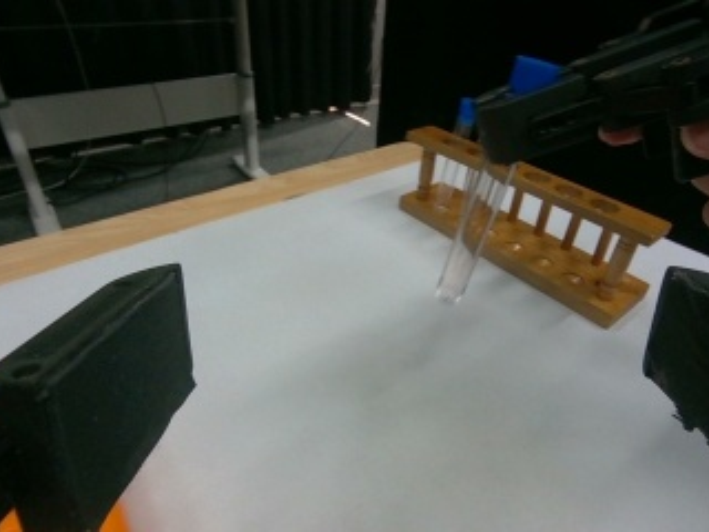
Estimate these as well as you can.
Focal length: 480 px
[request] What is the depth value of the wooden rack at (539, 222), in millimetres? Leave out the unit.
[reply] 449
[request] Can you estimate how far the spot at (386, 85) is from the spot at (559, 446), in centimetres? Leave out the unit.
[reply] 144.6
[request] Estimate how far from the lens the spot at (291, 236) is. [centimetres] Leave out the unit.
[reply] 46.2
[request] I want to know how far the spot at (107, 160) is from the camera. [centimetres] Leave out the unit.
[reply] 201.1
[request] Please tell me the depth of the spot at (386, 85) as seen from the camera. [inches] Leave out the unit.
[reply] 61.1
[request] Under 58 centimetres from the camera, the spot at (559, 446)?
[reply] yes
